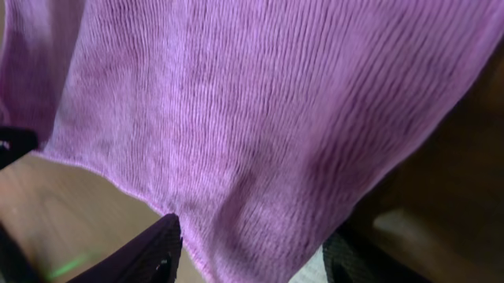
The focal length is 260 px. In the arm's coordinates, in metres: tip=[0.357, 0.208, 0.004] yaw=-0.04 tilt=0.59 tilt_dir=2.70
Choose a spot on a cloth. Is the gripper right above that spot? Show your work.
Cloth: at (246, 106)
Going straight down, the gripper lands at: (264, 220)
Offset right in the picture ≈ -0.011 m
Offset up in the picture ≈ 0.046 m
Picture right, in the arm's axes = (cos(yaw), sin(yaw)) = (cos(-0.04), sin(-0.04)) = (0.999, -0.040)
Picture up, in the arm's axes = (-sin(yaw), cos(yaw)) = (0.040, 0.999)
Move = offset right · picture right + offset up · picture up = -0.011 · (0.999, -0.040) + 0.046 · (0.040, 0.999) = (-0.009, 0.046) m
Goal = tip + move = (0.357, 0.208) + (-0.009, 0.046) = (0.348, 0.254) m
Length of the move = √((-0.009)² + 0.046²) = 0.047 m
Lined up (within 0.02 m)? 0.047 ≥ 0.02, so no
